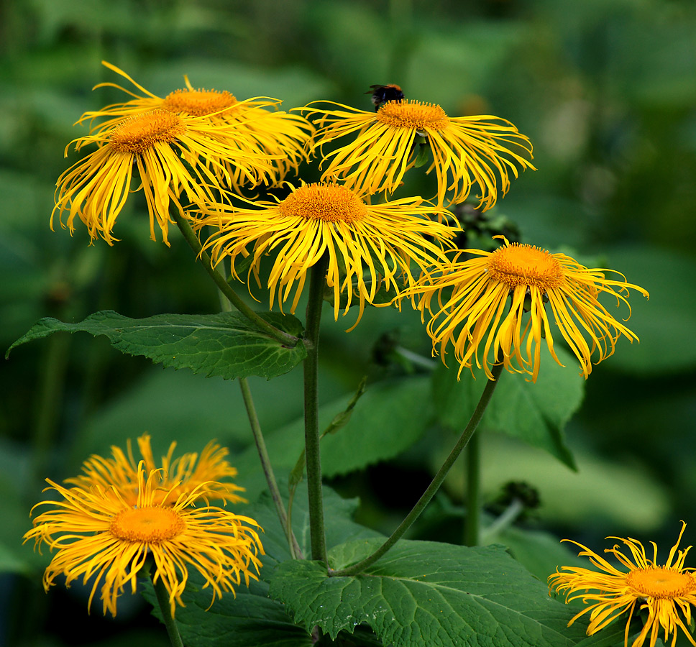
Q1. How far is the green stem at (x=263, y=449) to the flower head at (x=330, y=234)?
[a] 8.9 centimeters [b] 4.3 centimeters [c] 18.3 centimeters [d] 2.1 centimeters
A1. a

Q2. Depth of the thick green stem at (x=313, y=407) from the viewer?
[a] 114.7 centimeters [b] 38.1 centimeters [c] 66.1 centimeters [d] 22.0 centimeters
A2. b

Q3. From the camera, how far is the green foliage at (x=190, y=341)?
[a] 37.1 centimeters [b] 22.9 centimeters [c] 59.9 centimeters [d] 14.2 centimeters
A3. a

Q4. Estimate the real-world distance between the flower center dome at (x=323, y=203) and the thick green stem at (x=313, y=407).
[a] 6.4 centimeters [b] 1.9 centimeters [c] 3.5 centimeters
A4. a

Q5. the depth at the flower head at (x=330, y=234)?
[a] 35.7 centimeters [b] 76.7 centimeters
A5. a

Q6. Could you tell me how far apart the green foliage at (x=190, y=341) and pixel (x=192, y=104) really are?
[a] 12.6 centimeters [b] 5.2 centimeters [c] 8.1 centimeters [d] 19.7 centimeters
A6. c

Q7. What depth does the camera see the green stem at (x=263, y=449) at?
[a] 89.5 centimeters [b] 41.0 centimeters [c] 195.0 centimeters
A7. b

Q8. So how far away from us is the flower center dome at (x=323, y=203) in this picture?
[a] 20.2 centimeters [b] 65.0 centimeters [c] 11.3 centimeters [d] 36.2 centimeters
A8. d

